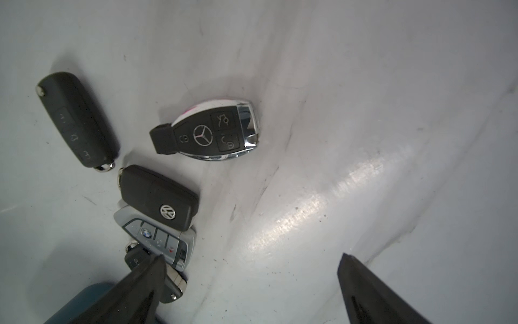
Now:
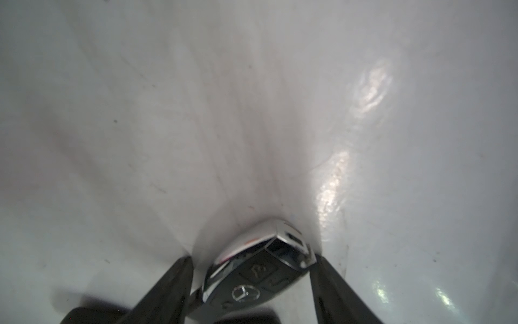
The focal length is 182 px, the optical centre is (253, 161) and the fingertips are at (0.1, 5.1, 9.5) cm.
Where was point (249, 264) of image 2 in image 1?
[221, 110]
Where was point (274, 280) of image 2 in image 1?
[226, 137]
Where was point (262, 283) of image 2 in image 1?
[219, 133]
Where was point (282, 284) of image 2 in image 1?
[228, 146]
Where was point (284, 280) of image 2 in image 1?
[232, 143]
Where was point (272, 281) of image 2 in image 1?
[225, 138]
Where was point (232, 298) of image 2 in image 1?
[192, 133]
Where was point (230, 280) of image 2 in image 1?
[201, 117]
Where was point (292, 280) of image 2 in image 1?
[235, 149]
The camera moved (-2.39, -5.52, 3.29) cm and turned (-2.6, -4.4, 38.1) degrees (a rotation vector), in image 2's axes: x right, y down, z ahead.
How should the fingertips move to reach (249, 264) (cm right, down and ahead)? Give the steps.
In image 1: (221, 110)
Lens distortion: small, but non-square pixels can throw off triangulation
Estimated depth: about 7.3 cm
Right of the camera: about -0.2 cm
Down from the camera: about 3.8 cm
From the fingertips = (right, down, depth) - fingertips = (-0.2, 3.8, 7.3) - (0.1, 5.1, 9.5) = (-0.3, -1.3, -2.2) cm
Would closing now pinch that exact spot? no
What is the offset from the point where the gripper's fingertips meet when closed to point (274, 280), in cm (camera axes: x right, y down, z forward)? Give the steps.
In image 1: (226, 137)
Lens distortion: small
With the camera's turn undone = (226, 137) rotated by (2.6, 4.4, -38.1) degrees = (227, 147)
Shift in y = 147 - 280 = -133 px
Pixels from centre = 147 - 161 = -14 px
Depth = (focal length * move down - pixels from centre * move ahead) / shift = (182 * (-5.52) - (-14) * 3.29) / (-133) = (-1004.64 - (-46.06)) / (-133) = -958.58 / (-133) = 7.2 cm
Right of the camera: about 0.8 cm
Down from the camera: about 4.4 cm
From the fingertips = (right, down, depth) - fingertips = (0.8, 4.4, 7.2) - (0.1, 5.1, 9.5) = (0.7, -0.7, -2.3) cm
Would closing now pinch that exact spot? maybe
